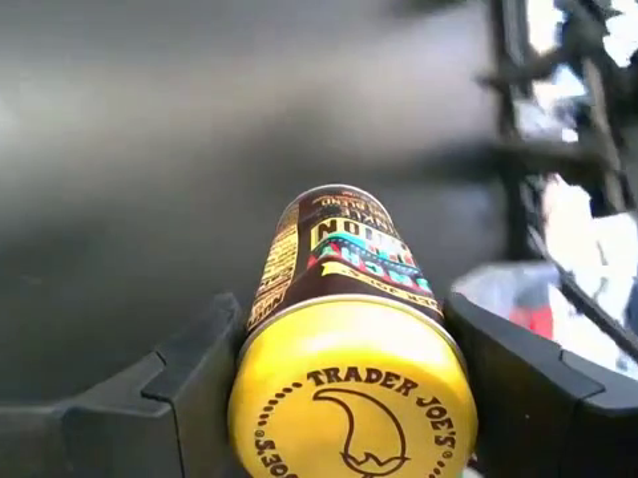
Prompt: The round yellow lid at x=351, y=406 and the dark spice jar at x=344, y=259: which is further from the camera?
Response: The dark spice jar

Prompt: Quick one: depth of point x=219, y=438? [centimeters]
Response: Approx. 7.8 cm

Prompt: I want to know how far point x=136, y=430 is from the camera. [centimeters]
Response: Approx. 4.7 cm

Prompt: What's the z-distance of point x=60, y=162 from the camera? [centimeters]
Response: Approx. 25.9 cm

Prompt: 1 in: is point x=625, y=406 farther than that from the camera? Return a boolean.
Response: True

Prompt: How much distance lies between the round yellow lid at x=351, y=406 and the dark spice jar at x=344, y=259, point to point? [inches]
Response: Approx. 1.3 in

